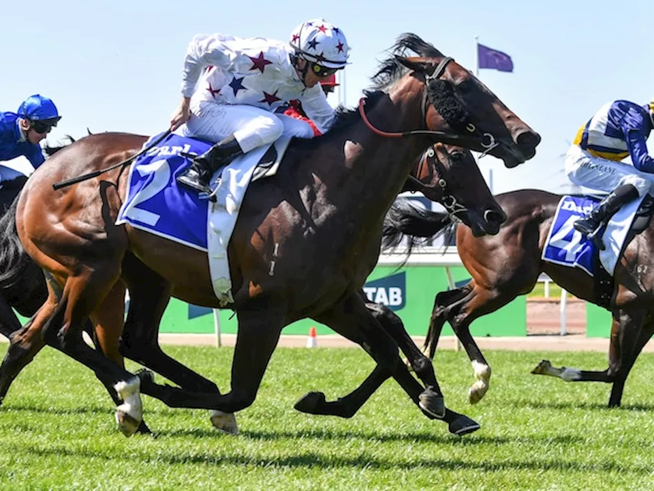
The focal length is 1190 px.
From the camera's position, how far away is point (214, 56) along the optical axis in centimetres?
590

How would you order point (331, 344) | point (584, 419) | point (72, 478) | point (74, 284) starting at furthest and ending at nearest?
1. point (331, 344)
2. point (584, 419)
3. point (74, 284)
4. point (72, 478)

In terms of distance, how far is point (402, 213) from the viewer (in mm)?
9714

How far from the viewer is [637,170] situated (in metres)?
9.06

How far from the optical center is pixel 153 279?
6363 millimetres

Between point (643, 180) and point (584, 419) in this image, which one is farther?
point (643, 180)

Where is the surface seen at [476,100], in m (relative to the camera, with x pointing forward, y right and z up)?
(5.63, 0.71, 0.68)

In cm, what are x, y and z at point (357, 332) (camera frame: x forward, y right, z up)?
(618, 16, -45)

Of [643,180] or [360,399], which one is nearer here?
[360,399]

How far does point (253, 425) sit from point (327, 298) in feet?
5.55

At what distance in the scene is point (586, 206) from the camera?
30.2 ft

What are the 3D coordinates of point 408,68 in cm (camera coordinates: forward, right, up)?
(583, 40, 87)

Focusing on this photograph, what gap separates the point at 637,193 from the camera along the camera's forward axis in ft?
29.4

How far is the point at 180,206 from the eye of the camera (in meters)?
5.69

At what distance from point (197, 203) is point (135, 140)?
0.79 metres

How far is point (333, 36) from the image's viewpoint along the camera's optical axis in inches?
227

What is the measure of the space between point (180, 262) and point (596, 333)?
10.1 meters

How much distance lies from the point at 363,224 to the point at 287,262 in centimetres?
43

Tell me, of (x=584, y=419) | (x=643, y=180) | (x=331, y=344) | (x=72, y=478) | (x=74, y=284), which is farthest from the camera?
(x=331, y=344)

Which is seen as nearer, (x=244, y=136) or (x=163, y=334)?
(x=244, y=136)

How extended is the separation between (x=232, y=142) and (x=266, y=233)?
0.50 meters

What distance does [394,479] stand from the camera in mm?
5161

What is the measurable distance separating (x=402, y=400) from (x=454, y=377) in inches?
68.5
